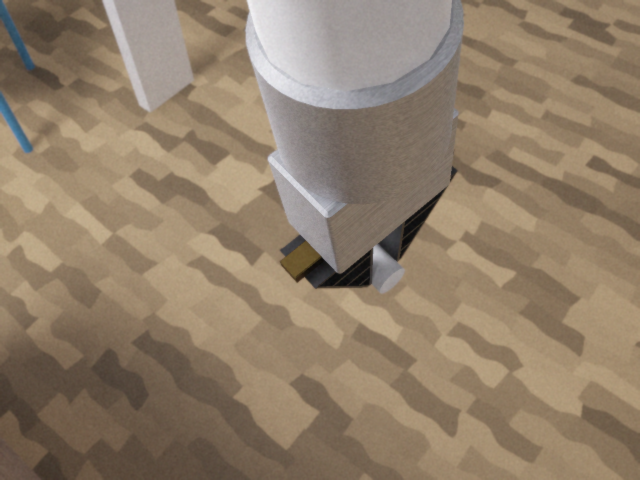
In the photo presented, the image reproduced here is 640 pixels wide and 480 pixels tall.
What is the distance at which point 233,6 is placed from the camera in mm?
2260

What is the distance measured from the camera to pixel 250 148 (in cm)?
186.3

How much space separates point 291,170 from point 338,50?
0.225 feet

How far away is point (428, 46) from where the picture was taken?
0.167 meters

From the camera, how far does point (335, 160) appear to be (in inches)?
7.66

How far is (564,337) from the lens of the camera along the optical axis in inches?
58.39

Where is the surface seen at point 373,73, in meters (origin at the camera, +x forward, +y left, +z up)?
(0.165, -0.014, 0.042)

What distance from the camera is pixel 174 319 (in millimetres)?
1548

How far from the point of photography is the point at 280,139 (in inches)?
8.12

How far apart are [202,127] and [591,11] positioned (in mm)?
1353

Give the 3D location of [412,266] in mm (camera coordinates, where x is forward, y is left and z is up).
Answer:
(1610, -230, -66)

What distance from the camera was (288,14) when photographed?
0.151 m

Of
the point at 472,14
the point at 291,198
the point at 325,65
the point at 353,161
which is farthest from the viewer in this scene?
the point at 472,14

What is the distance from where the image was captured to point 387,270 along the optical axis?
1.063ft

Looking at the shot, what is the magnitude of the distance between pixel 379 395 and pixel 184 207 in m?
0.732

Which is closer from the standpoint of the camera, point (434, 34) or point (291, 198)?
point (434, 34)

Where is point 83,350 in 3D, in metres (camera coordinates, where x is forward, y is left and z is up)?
(1.509, 0.550, -0.257)

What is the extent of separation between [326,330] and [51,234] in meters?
0.782

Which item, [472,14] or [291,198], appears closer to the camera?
[291,198]

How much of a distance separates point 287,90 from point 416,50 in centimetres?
3.6

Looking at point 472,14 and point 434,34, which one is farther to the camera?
point 472,14

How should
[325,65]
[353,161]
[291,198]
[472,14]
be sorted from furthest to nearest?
1. [472,14]
2. [291,198]
3. [353,161]
4. [325,65]

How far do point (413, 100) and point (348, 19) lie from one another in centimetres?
3.5
